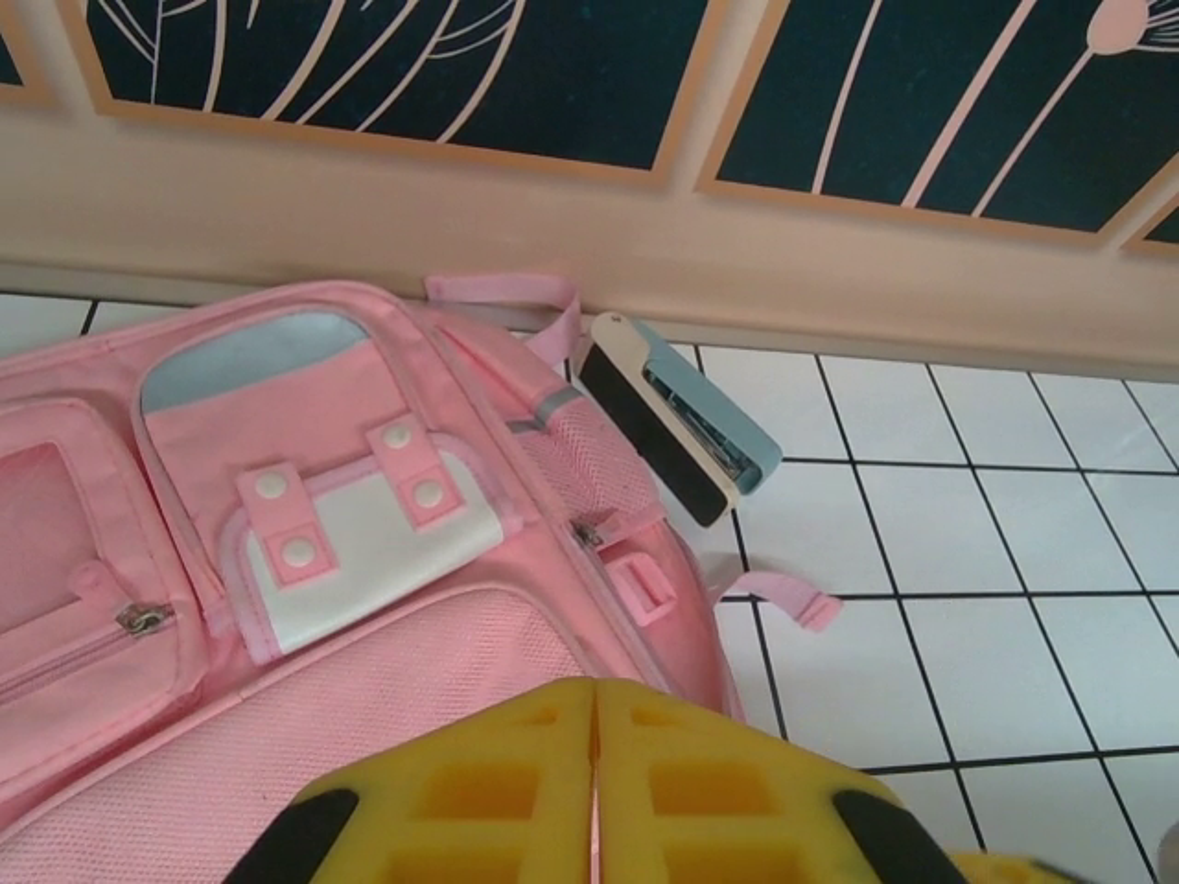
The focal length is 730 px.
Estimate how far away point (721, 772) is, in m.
0.071
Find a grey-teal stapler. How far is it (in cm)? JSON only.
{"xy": [673, 424], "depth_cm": 44.7}
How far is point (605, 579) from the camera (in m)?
0.331
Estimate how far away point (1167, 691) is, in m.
0.464
